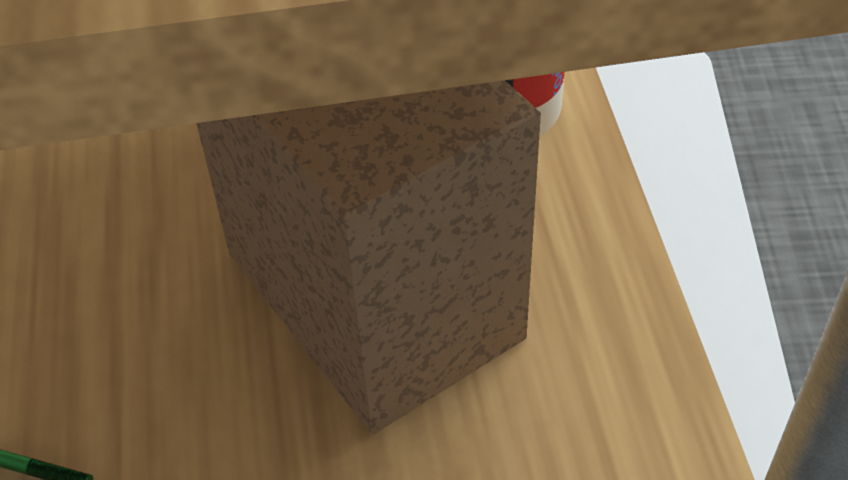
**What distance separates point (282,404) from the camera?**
Around 35.2 centimetres.

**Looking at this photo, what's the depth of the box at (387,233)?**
The depth is 28.2 centimetres.

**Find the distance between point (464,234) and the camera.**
I'd estimate 30.3 centimetres.

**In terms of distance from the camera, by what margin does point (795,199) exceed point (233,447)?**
By about 7.8 centimetres.

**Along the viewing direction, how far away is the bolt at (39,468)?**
The camera is 33.3 centimetres from the bolt at (39,468).

